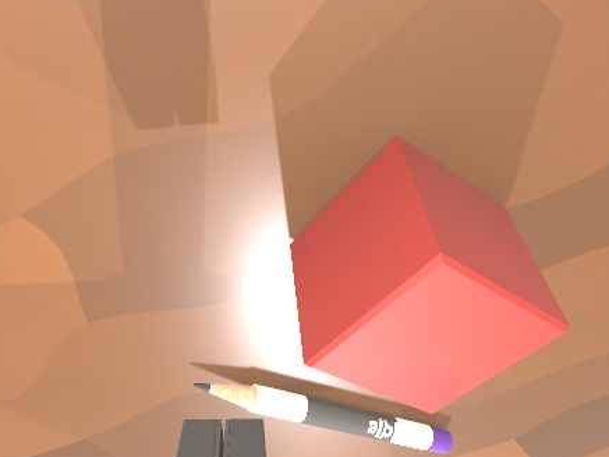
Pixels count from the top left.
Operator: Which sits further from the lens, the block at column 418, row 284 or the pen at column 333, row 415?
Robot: The pen
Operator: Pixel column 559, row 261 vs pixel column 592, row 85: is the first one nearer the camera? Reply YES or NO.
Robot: NO
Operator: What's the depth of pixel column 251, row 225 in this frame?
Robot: 0.138 metres
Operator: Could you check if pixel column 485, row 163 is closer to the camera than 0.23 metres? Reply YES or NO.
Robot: YES
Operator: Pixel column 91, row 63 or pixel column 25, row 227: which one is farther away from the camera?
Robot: Pixel column 25, row 227
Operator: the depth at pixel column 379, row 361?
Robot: 0.116 metres
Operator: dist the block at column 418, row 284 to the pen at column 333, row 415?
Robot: 0.101 metres
